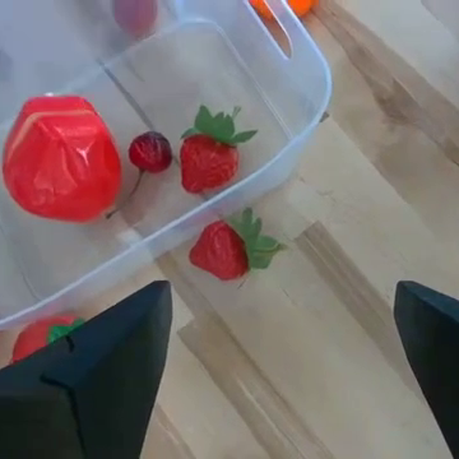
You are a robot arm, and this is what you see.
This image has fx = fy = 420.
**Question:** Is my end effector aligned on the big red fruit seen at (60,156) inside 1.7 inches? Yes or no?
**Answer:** No

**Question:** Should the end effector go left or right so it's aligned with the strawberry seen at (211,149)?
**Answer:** Left.

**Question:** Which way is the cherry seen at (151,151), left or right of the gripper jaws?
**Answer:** I'd say left.

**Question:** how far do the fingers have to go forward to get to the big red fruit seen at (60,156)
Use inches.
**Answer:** 3.7 inches.

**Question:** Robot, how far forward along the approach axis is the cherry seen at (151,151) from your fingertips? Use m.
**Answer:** Something like 0.131 meters.

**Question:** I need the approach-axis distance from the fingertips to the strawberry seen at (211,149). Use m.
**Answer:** 0.119 meters.

